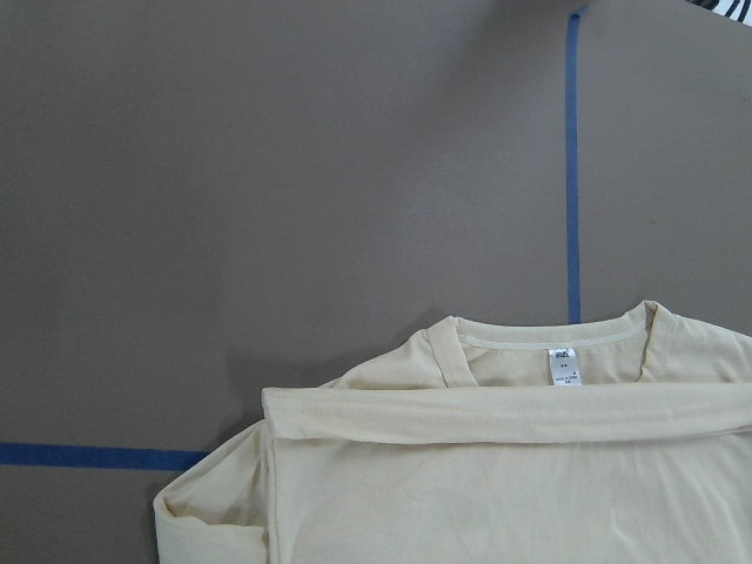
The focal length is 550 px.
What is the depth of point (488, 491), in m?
0.323
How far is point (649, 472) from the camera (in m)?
0.365
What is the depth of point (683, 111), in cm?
45.2
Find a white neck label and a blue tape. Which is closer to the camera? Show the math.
White neck label: at (562, 358), depth ≈ 36.3 cm
Blue tape: at (14, 452), depth ≈ 25.7 cm
Comparison: 25.7 < 36.3
Closer: blue tape
